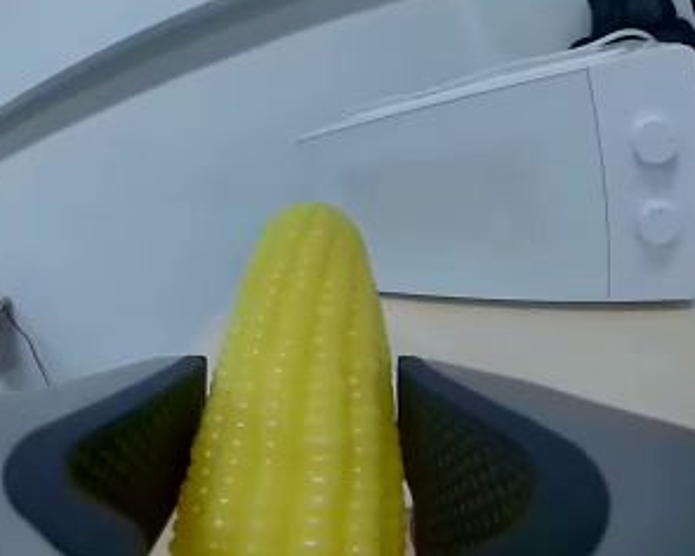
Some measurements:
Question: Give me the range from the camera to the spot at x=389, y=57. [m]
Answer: Close to 1.095 meters.

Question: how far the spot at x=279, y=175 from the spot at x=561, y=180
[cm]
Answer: ~107.2 centimeters

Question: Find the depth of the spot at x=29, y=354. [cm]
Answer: Around 150.1 centimeters.

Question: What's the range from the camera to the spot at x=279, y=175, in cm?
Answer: Roughly 124.0 centimeters from the viewpoint.

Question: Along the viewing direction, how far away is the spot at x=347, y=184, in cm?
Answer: Close to 45.5 centimeters.

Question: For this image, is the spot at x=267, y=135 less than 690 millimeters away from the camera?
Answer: No

